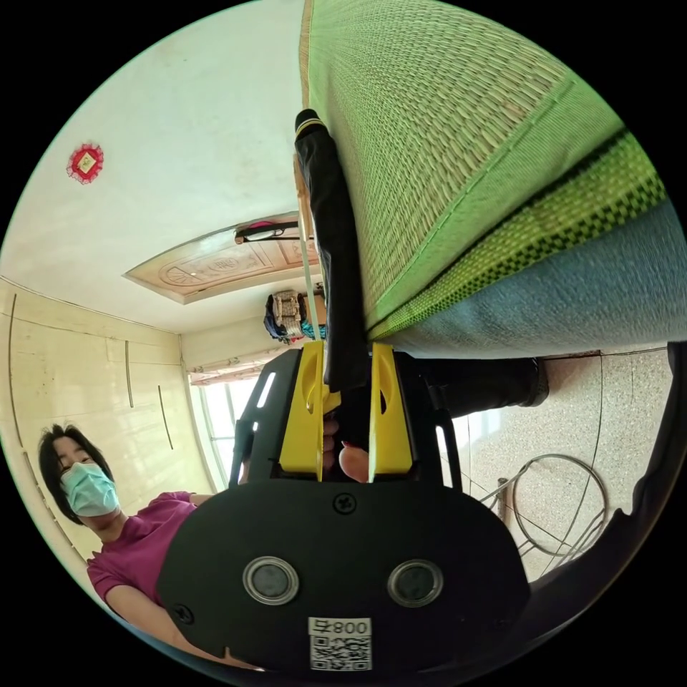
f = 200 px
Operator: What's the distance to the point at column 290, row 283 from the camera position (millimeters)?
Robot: 2073 millimeters
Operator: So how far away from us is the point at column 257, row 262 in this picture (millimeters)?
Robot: 1635 millimeters
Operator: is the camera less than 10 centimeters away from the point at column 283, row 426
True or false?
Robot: true
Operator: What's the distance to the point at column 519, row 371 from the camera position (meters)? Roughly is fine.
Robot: 0.34 meters
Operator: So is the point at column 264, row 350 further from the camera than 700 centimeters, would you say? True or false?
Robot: false
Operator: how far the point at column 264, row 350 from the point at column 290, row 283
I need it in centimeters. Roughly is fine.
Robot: 122 centimeters
